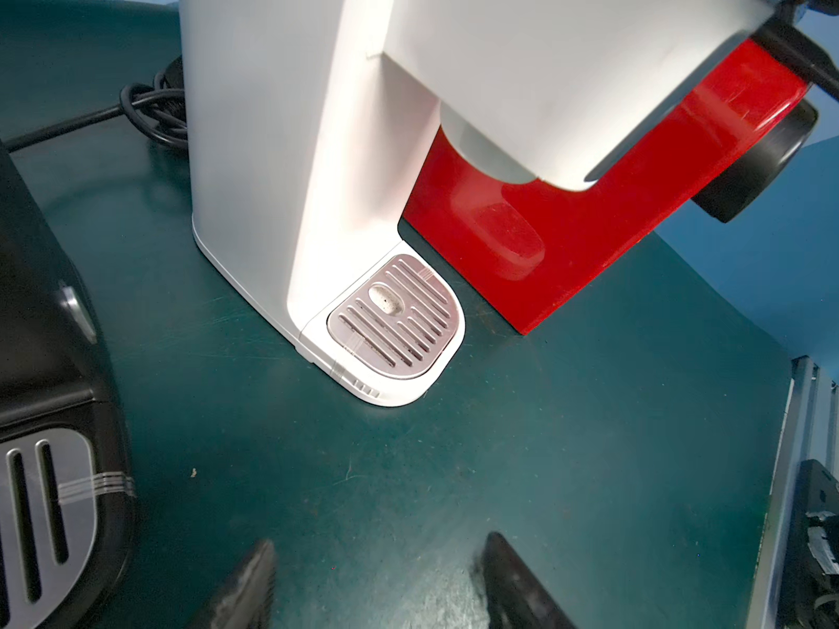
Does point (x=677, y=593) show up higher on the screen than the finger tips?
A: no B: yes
A
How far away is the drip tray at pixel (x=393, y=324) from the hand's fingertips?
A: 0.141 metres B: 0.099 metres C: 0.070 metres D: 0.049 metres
A
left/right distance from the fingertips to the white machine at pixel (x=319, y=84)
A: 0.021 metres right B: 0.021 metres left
B
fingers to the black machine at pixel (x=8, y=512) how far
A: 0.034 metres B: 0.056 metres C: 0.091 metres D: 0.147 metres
D
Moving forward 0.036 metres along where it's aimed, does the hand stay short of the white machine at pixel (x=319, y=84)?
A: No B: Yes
B
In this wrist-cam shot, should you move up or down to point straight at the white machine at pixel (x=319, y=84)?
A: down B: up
B
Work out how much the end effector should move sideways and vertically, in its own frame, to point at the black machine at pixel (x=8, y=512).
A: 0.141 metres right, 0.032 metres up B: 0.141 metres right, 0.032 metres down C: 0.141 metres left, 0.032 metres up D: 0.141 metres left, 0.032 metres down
D
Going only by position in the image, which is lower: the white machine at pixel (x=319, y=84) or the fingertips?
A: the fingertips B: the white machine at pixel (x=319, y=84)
A
